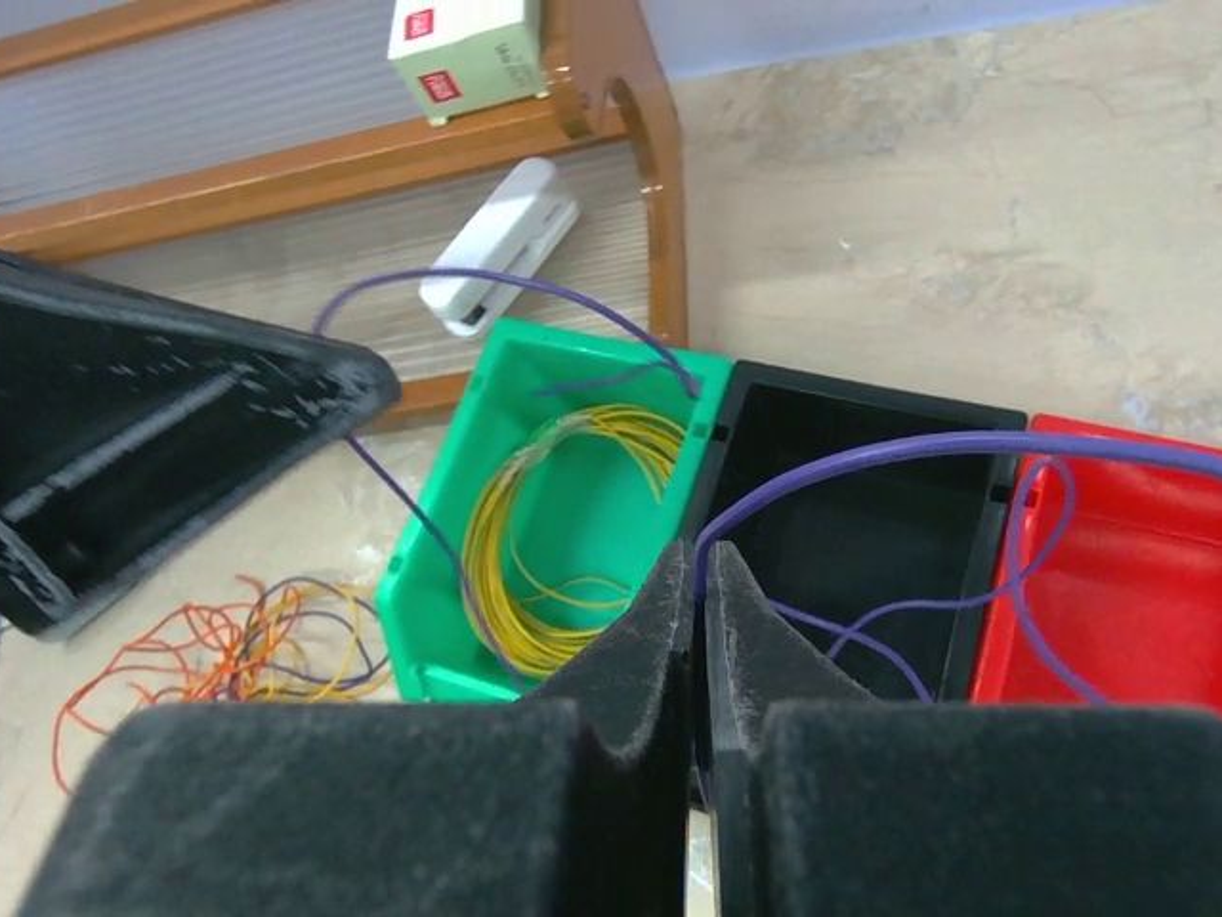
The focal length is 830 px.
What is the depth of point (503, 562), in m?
0.404
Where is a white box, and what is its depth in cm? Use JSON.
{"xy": [464, 42], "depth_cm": 30.4}
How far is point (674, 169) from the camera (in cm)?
47.3
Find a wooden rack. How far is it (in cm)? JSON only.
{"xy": [161, 211], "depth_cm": 36.4}
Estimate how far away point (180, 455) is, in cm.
17.3
